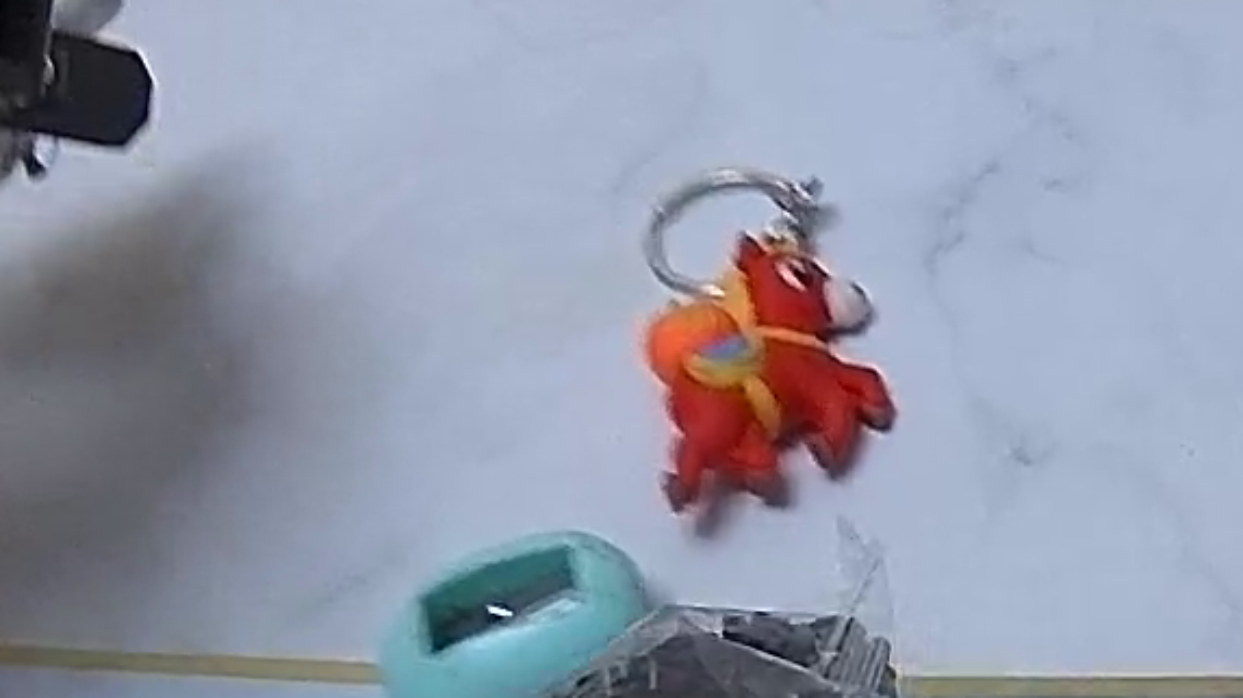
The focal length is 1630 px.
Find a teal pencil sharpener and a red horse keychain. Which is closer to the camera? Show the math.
Teal pencil sharpener: at (510, 623), depth ≈ 22.7 cm
Red horse keychain: at (751, 378), depth ≈ 25.4 cm
Depths: 22.7 < 25.4
Closer to the camera: teal pencil sharpener
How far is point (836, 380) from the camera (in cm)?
25.8
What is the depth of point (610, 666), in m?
0.145
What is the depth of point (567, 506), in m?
0.263
